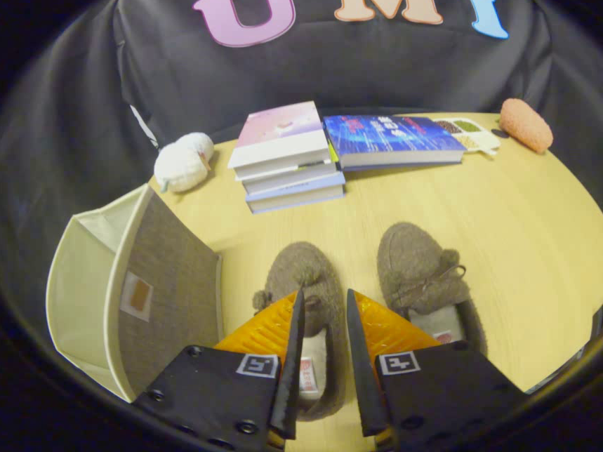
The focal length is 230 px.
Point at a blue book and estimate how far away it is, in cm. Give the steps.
Position in the image: (323, 189)
Edges: (248, 206), (344, 183)
Size in pixels = √((344 - 248)² + (206 - 183)²) = 99 px
Actual size ≈ 17.3 cm
Depth = focal length · actual size / size in pixels = 230 · 17.3 / 99 = 40.2 cm
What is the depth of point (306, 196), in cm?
39.6
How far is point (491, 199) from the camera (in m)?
0.352
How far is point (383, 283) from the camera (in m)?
0.234
